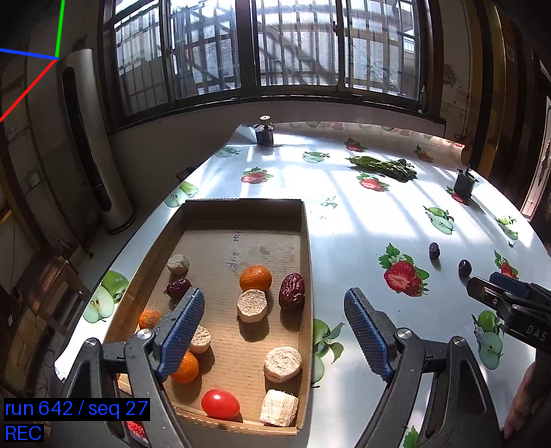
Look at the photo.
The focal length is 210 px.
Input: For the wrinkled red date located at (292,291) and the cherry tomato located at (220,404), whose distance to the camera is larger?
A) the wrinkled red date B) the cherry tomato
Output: A) the wrinkled red date
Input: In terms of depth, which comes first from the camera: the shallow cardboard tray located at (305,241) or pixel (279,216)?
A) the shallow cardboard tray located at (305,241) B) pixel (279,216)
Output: A) the shallow cardboard tray located at (305,241)
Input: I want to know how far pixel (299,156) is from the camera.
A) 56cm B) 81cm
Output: A) 56cm
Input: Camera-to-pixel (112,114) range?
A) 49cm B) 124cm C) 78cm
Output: B) 124cm
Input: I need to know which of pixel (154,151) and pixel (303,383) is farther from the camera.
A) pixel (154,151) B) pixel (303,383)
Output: A) pixel (154,151)
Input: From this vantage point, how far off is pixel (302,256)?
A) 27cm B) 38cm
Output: A) 27cm
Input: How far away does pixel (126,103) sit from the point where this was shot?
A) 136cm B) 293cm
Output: A) 136cm
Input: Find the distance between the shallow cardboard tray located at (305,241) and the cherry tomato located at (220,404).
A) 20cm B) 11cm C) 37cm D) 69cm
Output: A) 20cm
